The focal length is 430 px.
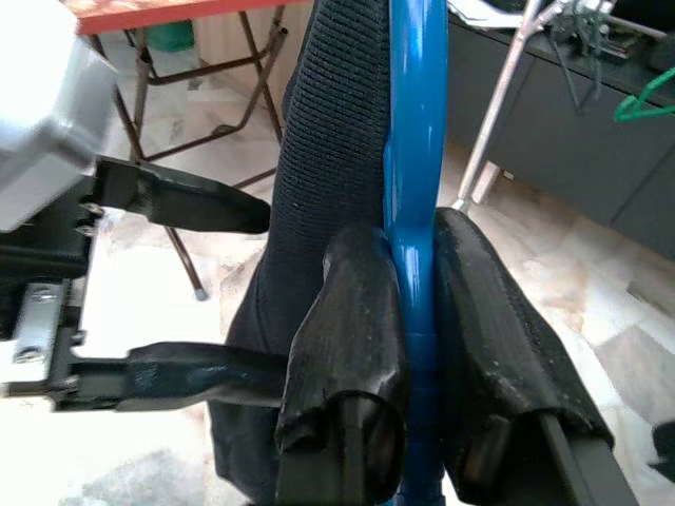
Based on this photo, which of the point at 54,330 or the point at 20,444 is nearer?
the point at 54,330

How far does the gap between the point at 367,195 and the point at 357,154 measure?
0.034ft

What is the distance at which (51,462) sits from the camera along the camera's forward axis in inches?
31.96

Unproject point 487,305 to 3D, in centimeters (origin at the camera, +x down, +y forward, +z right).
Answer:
(0.8, 6.2, 2.2)

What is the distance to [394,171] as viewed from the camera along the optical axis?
7.5 cm

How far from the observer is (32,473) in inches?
31.37

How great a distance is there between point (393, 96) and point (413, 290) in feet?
0.110

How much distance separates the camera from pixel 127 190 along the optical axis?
0.565 feet

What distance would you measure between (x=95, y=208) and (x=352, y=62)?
121 mm

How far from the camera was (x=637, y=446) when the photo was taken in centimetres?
94.5

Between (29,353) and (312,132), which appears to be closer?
(312,132)

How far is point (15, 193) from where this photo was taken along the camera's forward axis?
0.097 meters

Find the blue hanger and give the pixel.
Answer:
(413, 158)

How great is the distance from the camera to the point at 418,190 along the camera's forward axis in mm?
74

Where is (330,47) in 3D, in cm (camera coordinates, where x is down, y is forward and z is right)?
(-4.2, 8.8, -0.1)

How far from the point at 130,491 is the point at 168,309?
15.09 inches

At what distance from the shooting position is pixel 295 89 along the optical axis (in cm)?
9.7

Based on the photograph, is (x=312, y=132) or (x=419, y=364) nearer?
(x=419, y=364)
